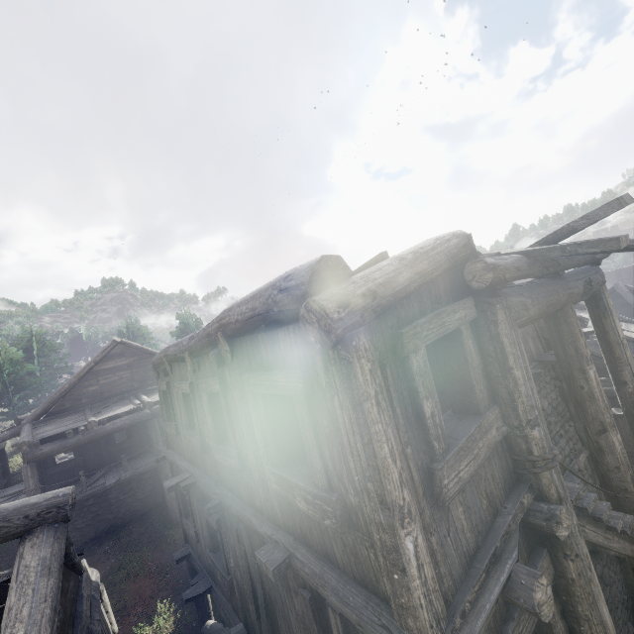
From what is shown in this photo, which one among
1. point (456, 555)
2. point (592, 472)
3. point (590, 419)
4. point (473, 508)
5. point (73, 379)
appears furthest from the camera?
point (73, 379)

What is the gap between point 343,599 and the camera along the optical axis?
2859mm

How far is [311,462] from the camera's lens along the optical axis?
3.00 meters

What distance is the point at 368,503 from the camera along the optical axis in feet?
8.12

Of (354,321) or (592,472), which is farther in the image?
(592,472)

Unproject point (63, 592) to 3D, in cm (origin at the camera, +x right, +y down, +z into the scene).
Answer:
(-400, 436, 501)

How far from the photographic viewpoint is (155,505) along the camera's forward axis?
53.4ft

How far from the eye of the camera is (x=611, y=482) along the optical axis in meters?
4.87

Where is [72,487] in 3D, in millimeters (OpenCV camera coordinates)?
(-3409, 2386, 4426)

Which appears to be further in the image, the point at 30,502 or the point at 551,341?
the point at 551,341

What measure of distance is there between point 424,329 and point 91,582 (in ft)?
31.9

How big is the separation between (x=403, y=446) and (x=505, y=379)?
1.69m

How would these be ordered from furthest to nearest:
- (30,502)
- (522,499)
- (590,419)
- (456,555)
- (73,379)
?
(73,379)
(590,419)
(30,502)
(522,499)
(456,555)

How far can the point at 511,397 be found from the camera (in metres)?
3.54

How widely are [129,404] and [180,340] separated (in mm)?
11328

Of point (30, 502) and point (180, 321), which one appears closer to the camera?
point (30, 502)

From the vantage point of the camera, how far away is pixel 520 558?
3.25 m

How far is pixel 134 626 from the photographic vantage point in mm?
10141

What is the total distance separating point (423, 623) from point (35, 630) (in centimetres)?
385

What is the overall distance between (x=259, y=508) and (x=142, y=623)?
10774 millimetres

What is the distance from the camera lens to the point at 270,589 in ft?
14.8

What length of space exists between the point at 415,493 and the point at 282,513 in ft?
6.54

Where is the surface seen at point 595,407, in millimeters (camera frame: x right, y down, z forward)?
(4264, 1386, 4848)
